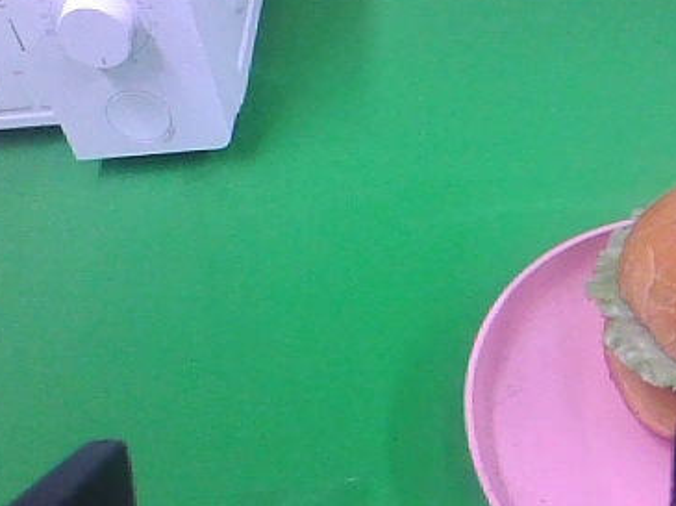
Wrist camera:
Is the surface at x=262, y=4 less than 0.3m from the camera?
no
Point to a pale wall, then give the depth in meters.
I can't see the pale wall here.
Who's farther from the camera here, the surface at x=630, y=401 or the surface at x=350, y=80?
It's the surface at x=350, y=80.
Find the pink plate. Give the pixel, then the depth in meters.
x=556, y=451, 0.393m
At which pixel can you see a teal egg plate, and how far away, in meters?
I don't see any teal egg plate in this image.
